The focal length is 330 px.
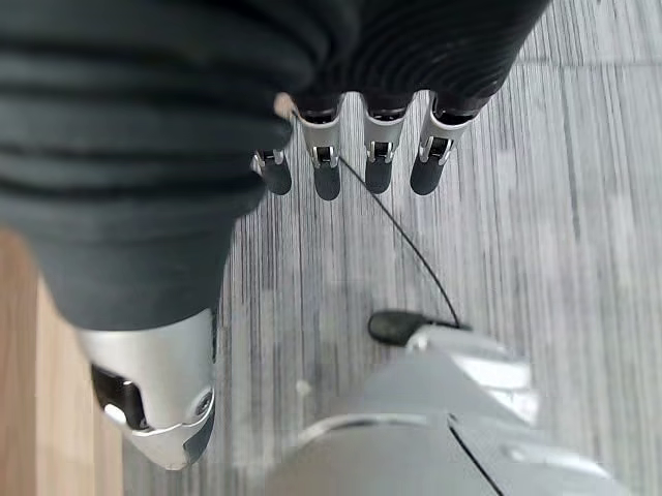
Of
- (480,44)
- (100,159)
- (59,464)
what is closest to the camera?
(100,159)

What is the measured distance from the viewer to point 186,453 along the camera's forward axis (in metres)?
0.095

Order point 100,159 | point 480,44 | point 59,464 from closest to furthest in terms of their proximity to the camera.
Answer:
point 100,159 < point 480,44 < point 59,464

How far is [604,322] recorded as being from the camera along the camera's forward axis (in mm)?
548

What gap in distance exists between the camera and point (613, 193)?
1.855 feet

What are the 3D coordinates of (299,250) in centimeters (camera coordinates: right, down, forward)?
(-2.8, -2.1, 59.6)

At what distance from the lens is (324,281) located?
58.8 centimetres

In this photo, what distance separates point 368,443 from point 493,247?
0.514 m

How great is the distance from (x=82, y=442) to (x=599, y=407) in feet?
2.805

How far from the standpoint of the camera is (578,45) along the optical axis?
58.8 centimetres

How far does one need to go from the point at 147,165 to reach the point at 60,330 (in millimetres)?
653

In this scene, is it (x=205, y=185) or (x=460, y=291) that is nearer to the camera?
(x=205, y=185)

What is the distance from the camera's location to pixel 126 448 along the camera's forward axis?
592mm

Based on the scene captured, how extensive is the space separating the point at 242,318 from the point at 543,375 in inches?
20.75

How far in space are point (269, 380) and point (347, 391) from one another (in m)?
0.139

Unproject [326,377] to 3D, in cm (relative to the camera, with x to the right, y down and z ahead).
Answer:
(2.1, 20.5, 57.5)

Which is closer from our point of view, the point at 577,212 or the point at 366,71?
the point at 366,71

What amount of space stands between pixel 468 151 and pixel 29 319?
32.01 inches

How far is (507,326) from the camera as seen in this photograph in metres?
0.558

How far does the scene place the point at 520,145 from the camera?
0.582 metres

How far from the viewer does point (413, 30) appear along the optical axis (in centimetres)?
6.1

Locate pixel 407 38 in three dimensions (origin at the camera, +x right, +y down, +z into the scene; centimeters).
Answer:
(1.8, -4.3, 6.3)

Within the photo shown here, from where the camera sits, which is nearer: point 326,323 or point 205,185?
point 205,185
